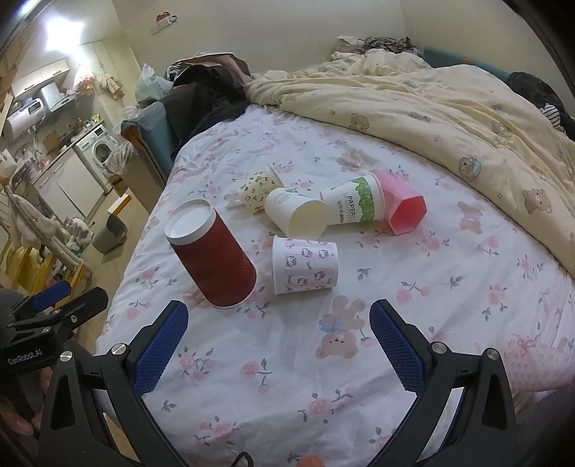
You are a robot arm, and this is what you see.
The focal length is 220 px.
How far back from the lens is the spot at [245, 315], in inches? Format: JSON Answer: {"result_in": 10.5}
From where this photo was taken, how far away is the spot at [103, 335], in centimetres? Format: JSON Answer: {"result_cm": 24.2}
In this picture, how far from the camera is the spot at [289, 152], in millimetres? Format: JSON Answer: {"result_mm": 499}
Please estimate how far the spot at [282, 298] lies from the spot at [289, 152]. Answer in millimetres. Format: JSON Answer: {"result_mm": 361}
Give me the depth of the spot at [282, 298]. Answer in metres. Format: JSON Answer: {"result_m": 0.272}
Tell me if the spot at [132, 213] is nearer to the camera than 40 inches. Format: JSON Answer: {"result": false}
